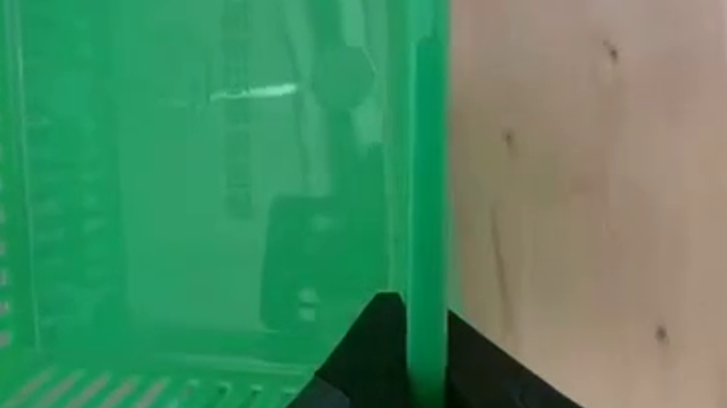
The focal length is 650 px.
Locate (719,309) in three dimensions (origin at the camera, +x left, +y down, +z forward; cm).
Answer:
(-13.6, 4.0, 24.8)

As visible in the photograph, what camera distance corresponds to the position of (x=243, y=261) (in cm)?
21.0

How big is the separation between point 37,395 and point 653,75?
9.80 inches

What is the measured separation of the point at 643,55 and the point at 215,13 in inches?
6.56

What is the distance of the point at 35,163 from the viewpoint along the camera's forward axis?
0.221m

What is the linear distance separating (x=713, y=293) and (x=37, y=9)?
26.7cm

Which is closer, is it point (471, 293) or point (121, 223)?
point (121, 223)

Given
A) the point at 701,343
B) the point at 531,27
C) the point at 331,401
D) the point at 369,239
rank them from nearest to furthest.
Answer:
the point at 331,401 → the point at 369,239 → the point at 701,343 → the point at 531,27

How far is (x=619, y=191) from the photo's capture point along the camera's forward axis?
0.261 meters

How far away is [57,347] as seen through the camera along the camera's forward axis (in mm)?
217

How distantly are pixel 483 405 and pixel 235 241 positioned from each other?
15.3 cm

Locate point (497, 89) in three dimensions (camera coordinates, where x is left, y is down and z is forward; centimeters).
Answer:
(-5.7, -4.9, 27.9)

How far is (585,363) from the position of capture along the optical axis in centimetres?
26.4

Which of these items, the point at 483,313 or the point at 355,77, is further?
the point at 483,313

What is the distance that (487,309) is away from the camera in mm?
277

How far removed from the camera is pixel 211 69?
0.697 ft

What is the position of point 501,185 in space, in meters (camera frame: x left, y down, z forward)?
(-0.058, -0.008, 0.277)

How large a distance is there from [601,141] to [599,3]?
5.6cm

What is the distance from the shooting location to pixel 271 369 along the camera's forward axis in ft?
0.677

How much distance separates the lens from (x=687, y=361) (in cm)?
25.1

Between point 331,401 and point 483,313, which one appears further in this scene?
point 483,313

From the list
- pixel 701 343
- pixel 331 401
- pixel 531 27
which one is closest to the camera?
pixel 331 401

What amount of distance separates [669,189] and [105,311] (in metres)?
0.215
